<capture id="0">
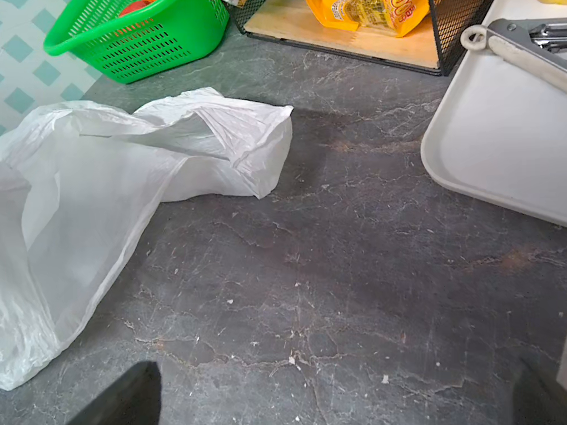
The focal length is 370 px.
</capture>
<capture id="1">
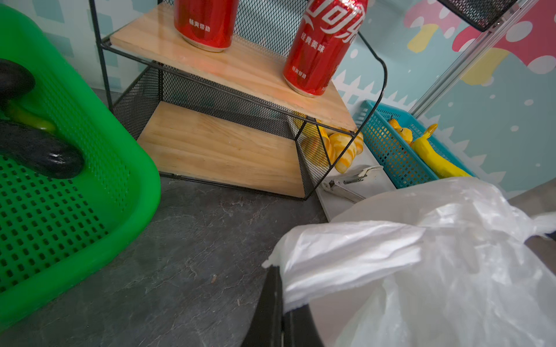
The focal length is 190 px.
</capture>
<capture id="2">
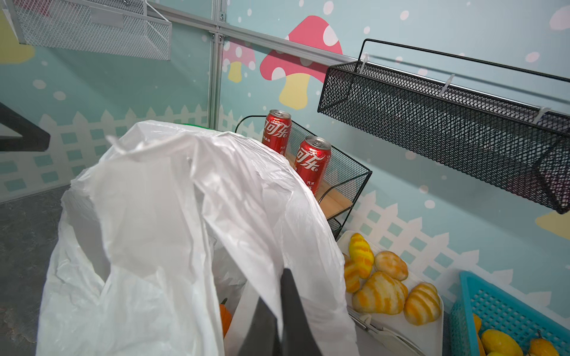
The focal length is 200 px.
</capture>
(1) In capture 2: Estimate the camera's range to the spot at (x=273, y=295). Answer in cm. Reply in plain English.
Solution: Roughly 7.5 centimetres.
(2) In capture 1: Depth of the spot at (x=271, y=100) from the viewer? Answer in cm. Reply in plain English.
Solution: Roughly 23.1 centimetres from the viewpoint.
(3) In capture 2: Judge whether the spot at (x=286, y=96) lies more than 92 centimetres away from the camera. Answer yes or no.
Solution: No.
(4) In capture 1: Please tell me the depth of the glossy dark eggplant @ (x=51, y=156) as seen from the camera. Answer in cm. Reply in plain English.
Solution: 21.2 centimetres, roughly.
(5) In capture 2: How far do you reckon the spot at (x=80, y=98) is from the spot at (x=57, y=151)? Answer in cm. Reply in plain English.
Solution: Close to 15.0 centimetres.
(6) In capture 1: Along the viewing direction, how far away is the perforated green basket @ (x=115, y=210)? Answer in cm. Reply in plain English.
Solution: About 23.0 centimetres.
